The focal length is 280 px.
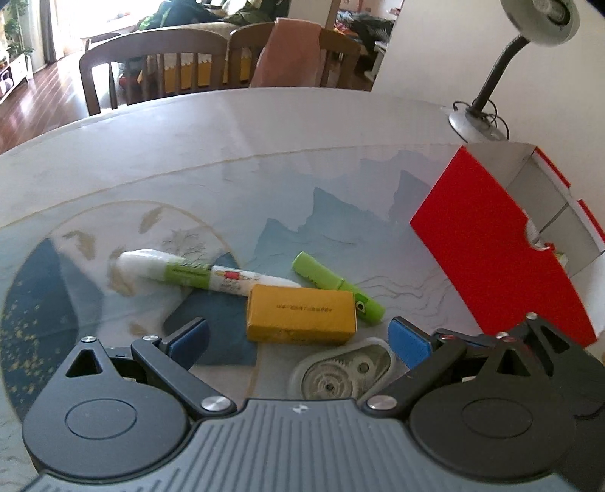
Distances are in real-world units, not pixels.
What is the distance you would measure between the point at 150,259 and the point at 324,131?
0.912 feet

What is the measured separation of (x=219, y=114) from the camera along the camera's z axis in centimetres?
33.9

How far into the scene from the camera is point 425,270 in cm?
25.7

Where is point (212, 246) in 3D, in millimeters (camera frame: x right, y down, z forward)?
(-72, -5, 227)

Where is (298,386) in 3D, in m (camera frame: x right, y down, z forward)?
(-0.001, 0.084, 0.164)

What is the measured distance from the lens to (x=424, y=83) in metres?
0.784

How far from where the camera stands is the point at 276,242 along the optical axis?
242 mm

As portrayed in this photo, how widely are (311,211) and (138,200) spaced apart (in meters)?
0.170

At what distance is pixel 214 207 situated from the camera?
0.250 meters

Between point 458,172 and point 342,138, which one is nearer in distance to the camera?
point 458,172

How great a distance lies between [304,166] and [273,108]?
0.440ft

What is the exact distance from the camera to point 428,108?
1.697 ft

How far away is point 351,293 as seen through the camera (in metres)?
0.191

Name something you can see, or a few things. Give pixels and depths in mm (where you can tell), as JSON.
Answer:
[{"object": "dispenser", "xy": [340, 372], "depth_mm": 175}, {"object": "green highlighter", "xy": [336, 287]}, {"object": "yellow box", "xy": [301, 319], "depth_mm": 174}, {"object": "red box", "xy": [498, 249], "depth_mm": 197}]

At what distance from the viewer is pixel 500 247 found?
194 mm

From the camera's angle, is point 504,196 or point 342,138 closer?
point 504,196

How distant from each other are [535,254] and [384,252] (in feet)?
0.461
